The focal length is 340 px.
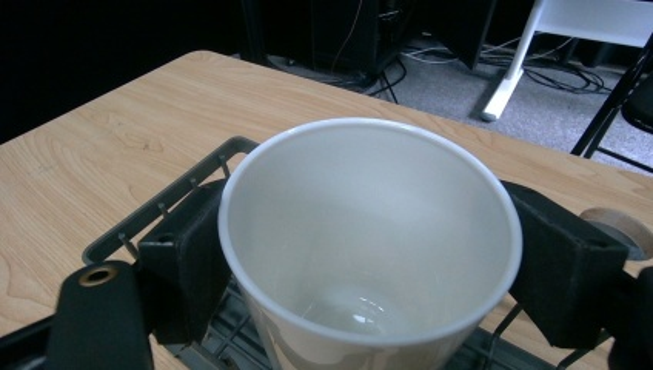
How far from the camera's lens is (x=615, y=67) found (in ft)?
5.33

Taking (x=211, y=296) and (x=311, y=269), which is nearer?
(x=211, y=296)

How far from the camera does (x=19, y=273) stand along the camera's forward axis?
0.805 ft

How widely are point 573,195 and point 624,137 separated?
4.342 ft

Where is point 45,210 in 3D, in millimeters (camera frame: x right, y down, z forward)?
(-244, 22, 289)

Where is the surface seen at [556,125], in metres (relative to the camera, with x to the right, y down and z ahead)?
(0.929, -0.237, 1.338)

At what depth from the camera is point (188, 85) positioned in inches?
17.29

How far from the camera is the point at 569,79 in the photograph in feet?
5.20

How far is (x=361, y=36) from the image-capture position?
1.41 metres

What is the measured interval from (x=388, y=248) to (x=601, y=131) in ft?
3.62

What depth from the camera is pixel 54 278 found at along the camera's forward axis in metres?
0.24

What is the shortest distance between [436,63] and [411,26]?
236 millimetres

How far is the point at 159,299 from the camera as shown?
67mm

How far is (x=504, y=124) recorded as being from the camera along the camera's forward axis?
4.447 feet

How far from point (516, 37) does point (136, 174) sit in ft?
6.22

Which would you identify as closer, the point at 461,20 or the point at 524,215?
the point at 524,215

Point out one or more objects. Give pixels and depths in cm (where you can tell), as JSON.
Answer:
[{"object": "disc", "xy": [615, 227]}, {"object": "white cup", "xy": [370, 232], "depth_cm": 12.9}]

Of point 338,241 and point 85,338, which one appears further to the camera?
point 338,241
